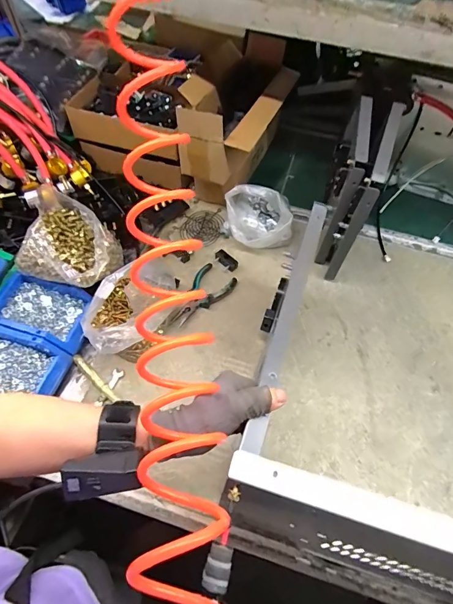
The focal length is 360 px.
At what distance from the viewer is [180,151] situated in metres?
0.71

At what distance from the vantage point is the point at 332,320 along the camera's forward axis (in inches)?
28.01

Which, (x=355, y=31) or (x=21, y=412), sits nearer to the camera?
(x=21, y=412)

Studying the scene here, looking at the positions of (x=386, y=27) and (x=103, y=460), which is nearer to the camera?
(x=103, y=460)

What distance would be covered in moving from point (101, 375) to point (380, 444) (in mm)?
485

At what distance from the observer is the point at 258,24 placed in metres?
0.59

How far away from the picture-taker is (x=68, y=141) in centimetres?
82.9

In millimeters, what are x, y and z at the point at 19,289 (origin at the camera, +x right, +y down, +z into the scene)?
(-365, -22, 639)

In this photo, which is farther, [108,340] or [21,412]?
[108,340]

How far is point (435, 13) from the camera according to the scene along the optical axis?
0.52 metres

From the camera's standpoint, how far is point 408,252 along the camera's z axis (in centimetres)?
80.8

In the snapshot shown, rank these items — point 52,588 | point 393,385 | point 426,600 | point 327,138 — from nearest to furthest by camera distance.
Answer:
point 52,588, point 426,600, point 393,385, point 327,138

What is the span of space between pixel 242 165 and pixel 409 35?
0.36 m

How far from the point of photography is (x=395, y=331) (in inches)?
27.51

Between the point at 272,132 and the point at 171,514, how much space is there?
91.9cm

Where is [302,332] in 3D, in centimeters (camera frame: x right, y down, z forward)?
(14.6, 5.8, 69.3)

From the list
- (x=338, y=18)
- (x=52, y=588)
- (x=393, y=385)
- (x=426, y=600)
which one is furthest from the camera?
(x=393, y=385)

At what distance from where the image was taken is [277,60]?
815 millimetres

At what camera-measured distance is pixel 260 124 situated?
2.270 feet

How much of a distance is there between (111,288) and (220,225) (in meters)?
0.31

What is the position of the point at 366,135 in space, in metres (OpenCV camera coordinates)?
(0.230, -0.274, 0.595)

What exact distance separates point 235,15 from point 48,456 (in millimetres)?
671

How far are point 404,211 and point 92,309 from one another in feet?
2.44
